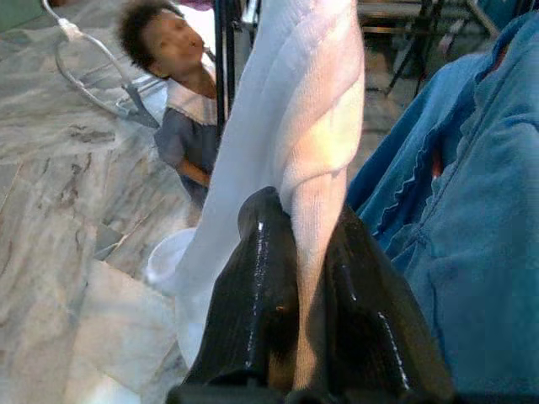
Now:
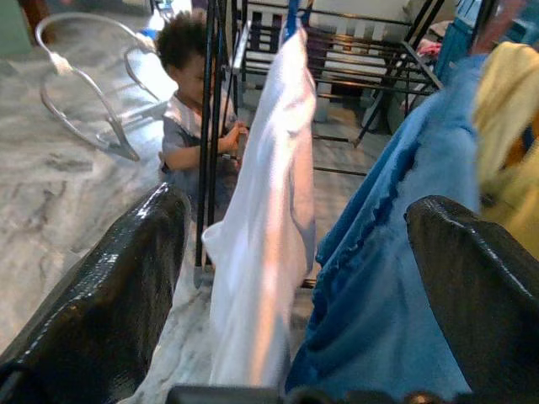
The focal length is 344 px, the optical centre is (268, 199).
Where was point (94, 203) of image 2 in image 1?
[119, 174]
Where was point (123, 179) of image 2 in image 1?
[145, 148]
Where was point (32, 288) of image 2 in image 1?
[72, 260]
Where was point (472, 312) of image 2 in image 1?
on the gripper
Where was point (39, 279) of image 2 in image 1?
[76, 251]
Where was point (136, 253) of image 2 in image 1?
on the gripper
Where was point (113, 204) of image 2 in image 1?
[138, 174]
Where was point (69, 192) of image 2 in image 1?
[95, 164]
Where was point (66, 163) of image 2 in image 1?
[90, 135]
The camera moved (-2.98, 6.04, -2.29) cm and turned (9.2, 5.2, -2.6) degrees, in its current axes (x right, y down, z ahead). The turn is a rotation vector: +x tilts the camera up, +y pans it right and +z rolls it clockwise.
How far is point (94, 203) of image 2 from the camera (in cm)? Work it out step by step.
In image 1: (119, 174)
Lens distortion: small
With the camera's turn undone = (119, 174) rotated by (-9.2, -5.2, 2.6) degrees = (80, 222)
Shift in y = 222 - 203 = 19 px
Pixels from centre = 222 - 199 = 23 px
Depth = (focal length · move down - pixels from centre · move ahead) / shift = (344 · 6.04 - 23 · (-2.29)) / 19 = (2077.76 - (-52.67)) / 19 = 2130.43 / 19 = 112.1 cm
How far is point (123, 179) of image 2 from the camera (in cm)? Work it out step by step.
In image 1: (145, 148)
Lens distortion: small
With the camera's turn undone = (145, 148) rotated by (-9.2, -5.2, 2.6) degrees = (112, 196)
Shift in y = 196 - 179 = 17 px
Pixels from centre = 196 - 199 = -3 px
Depth = (focal length · move down - pixels from centre · move ahead) / shift = (344 · 6.04 - (-3) · (-2.29)) / 17 = (2077.76 - 6.87) / 17 = 2070.89 / 17 = 121.8 cm
